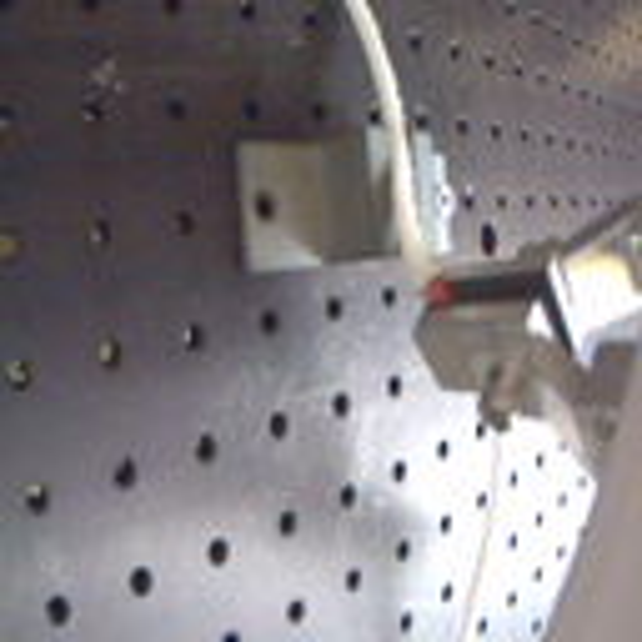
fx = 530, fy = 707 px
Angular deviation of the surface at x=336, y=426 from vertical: 90 degrees
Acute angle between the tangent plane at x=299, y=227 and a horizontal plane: 2 degrees
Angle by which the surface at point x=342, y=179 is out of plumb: 2 degrees
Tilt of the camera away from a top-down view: 35 degrees
